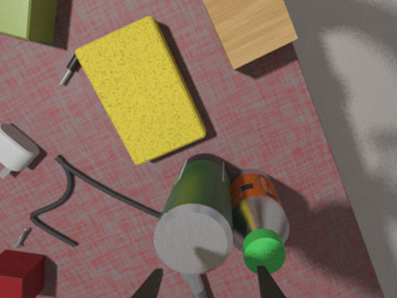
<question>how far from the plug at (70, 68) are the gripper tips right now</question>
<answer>23.6 centimetres.</answer>
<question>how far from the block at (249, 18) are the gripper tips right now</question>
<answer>18.5 centimetres.</answer>
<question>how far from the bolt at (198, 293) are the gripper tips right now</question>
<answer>20.7 centimetres.</answer>
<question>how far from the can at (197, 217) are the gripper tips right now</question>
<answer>4.1 centimetres.</answer>
